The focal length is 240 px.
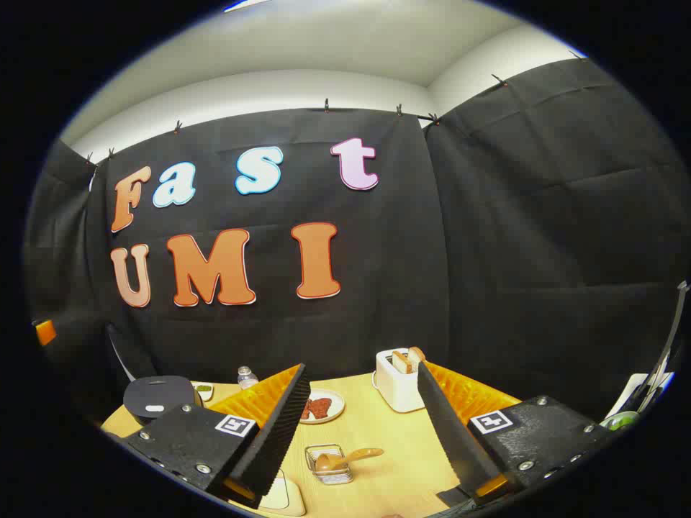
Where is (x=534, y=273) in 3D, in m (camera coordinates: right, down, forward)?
(0.607, 0.047, 0.552)

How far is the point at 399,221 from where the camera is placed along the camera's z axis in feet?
2.959

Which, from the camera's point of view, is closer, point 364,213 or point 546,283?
point 546,283

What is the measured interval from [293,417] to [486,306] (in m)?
0.858

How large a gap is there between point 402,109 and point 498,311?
1.209 meters

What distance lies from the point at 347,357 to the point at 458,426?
2.874 ft

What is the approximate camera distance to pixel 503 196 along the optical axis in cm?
65.1

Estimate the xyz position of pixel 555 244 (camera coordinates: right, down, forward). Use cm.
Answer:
(63.8, -5.9, 47.9)

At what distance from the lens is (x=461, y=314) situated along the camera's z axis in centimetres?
84.7

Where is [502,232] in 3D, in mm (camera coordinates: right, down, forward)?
(555, -114, 673)

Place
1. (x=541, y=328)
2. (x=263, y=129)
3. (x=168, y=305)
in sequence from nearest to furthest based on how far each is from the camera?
1. (x=541, y=328)
2. (x=168, y=305)
3. (x=263, y=129)

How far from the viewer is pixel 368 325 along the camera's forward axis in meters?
0.870

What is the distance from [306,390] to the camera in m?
0.130

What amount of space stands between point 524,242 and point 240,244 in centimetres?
99.9

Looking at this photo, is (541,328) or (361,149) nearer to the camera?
(541,328)

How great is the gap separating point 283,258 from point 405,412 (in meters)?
0.712

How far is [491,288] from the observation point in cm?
71.6

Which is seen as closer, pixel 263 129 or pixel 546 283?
pixel 546 283

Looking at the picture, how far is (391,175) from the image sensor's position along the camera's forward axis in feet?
2.969

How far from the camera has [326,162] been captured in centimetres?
85.7

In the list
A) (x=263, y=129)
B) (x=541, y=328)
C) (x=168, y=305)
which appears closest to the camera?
(x=541, y=328)

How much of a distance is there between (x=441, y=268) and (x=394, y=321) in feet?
1.078

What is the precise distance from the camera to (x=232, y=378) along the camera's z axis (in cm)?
75.3
